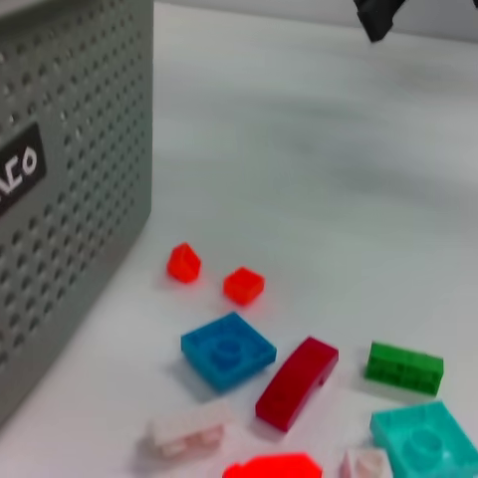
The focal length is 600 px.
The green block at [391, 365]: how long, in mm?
Roughly 31 mm at its longest.
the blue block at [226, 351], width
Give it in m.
Looks like 0.033 m.
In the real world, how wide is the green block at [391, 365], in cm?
1.7 cm, roughly.
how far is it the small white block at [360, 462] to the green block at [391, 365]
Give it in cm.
About 5.5 cm, straight-line.
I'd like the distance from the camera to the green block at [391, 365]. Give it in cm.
About 26.9 cm from the camera.
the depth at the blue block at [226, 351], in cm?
Looks like 27.9 cm.
